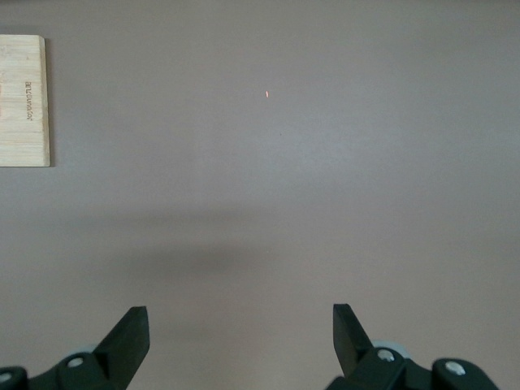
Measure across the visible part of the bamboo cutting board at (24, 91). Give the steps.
Real size ≈ 23.9 cm
Opposite edges: (24, 36), (24, 166)
Apparent size = 166 − 36 = 130 px
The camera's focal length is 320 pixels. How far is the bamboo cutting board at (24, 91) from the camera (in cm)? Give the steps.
Depth = focal length × real size / apparent size = 320 × 23.9 / 130 = 58.8 cm
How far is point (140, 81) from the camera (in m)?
0.593
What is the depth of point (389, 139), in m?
0.599
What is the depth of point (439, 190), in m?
0.605
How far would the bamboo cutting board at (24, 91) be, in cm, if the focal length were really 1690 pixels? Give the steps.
Depth = focal length × real size / apparent size = 1690 × 23.9 / 130 = 310.7 cm
